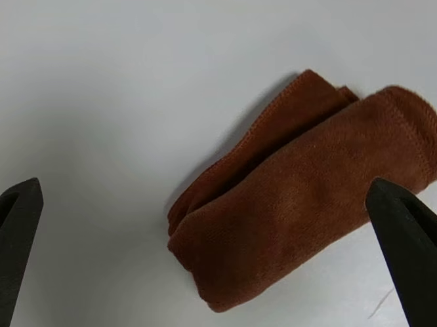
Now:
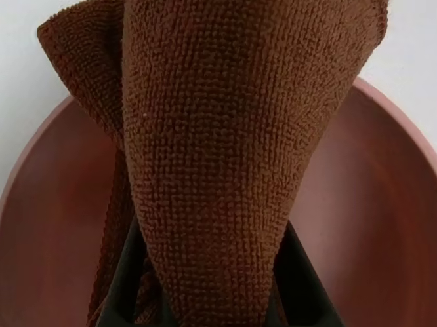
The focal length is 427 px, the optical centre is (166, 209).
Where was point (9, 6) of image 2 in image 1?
out of view
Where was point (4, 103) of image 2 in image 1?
out of view
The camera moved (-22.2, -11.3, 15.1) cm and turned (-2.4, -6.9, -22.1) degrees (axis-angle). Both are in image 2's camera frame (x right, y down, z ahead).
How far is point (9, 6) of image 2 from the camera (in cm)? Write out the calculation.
In image 1: out of view, so can't triangulate
Depth by eye: about 25.4 cm
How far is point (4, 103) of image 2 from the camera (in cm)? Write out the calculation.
In image 1: out of view, so can't triangulate
Depth by eye: about 24.9 cm
